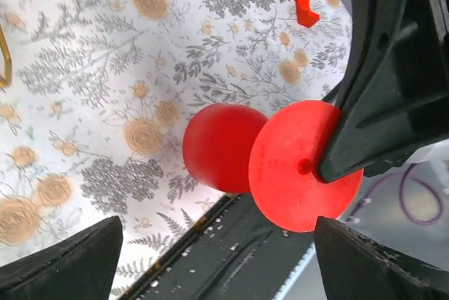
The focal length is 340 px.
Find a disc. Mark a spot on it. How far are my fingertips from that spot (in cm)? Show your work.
Where the fingertips would meet: pixel (218, 225), depth: about 14.9 cm
Disc: pixel (225, 125), depth: about 26.9 cm
Ahead = object depth - fingertip depth = 26.9 - 14.9 = 12.0 cm
Right of the fingertips: about 0.4 cm
Down from the fingertips: about -6.4 cm
Total distance = sqrt(ahead^2 + right^2 + down^2) = sqrt(12.0^2 + 0.4^2 + (-6.4)^2) = 13.6 cm
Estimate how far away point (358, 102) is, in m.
0.184
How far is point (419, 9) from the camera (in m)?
0.168
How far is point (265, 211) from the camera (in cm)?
19.0
